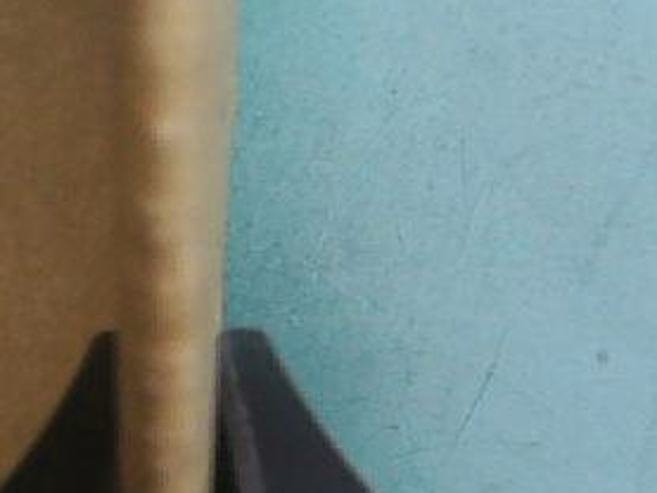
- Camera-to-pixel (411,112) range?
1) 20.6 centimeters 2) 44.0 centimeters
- 2)
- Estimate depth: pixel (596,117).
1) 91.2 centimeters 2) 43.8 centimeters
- 2)
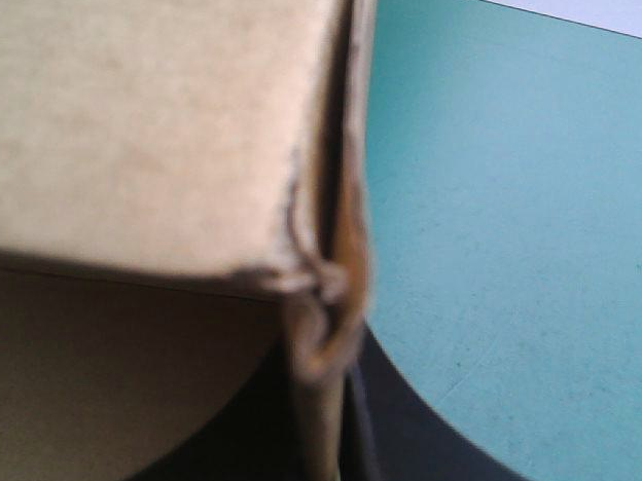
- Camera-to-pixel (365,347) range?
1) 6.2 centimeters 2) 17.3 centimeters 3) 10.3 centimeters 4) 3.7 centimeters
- 3)
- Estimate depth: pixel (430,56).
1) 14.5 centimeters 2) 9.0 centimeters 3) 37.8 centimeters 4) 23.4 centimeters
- 3)
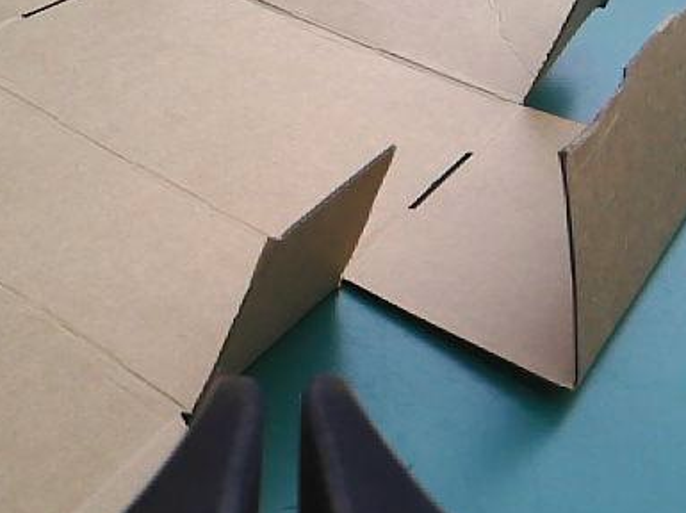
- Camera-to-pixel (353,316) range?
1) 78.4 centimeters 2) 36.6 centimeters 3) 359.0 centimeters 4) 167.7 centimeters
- 2)
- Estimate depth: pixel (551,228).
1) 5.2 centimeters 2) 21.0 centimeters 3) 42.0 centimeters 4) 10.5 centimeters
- 3)
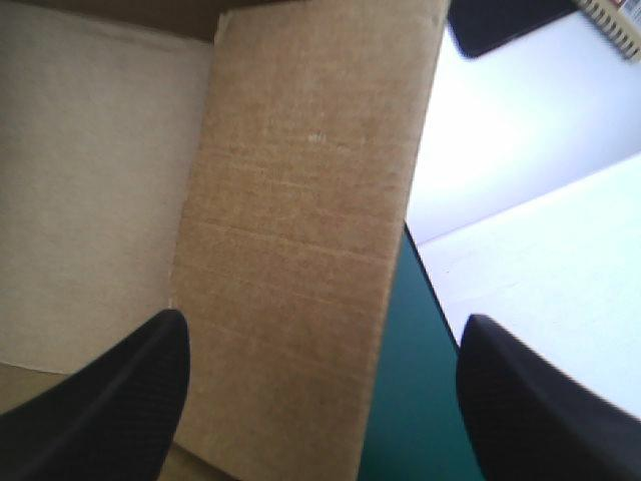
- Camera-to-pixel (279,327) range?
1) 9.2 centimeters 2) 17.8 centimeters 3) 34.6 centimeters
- 2)
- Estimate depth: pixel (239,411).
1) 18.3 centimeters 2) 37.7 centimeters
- 1)
